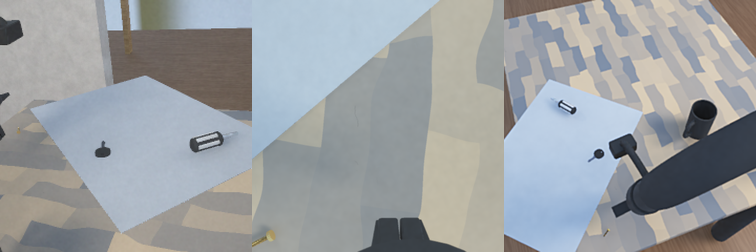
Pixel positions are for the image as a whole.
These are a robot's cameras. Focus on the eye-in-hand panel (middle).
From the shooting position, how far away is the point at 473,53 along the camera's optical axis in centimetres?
19.6

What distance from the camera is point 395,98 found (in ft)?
0.648

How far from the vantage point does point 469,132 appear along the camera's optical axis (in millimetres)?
197

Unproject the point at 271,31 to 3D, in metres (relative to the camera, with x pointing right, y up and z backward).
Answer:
(-0.072, 0.064, -0.198)

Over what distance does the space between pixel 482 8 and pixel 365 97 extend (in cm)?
9.8

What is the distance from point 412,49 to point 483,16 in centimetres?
5.2

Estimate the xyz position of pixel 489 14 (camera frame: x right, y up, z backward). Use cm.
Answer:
(7.5, 7.5, -19.5)

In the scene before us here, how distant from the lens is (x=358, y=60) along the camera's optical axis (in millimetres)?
196

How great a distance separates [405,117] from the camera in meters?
0.197

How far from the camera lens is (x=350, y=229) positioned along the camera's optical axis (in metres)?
0.200

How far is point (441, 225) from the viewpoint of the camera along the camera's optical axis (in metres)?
0.198

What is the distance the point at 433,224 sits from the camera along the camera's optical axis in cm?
19.8

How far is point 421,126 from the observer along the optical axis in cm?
19.7

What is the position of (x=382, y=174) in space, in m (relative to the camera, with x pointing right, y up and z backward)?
(0.003, -0.033, -0.199)
